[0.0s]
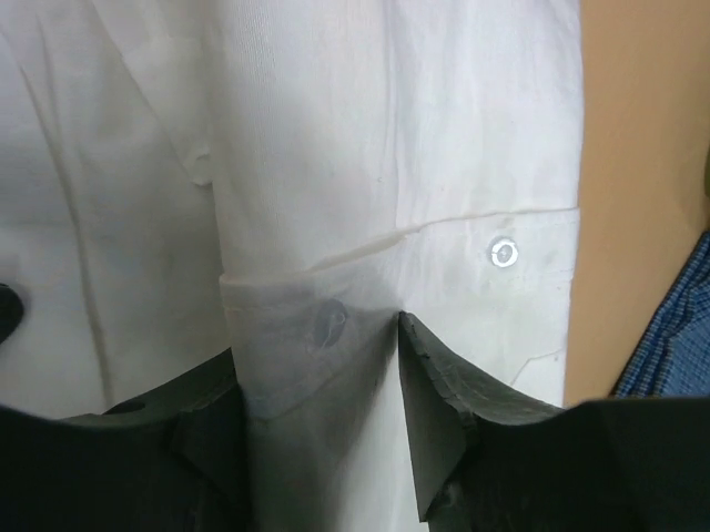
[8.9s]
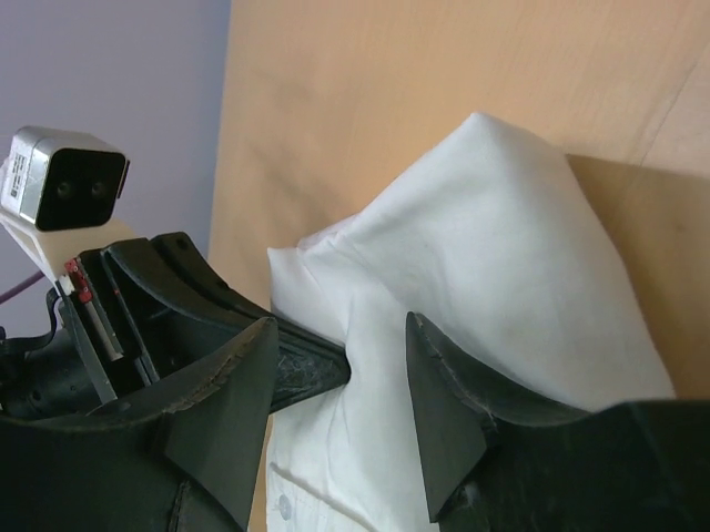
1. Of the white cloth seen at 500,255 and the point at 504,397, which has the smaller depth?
point at 504,397
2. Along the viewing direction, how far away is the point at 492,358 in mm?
109
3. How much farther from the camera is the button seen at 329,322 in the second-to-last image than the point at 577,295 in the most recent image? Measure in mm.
33
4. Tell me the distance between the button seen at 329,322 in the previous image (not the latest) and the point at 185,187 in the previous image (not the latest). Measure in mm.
60
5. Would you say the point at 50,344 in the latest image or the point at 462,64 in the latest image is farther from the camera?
point at 50,344 in the latest image
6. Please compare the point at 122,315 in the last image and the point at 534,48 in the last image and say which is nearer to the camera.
point at 534,48 in the last image
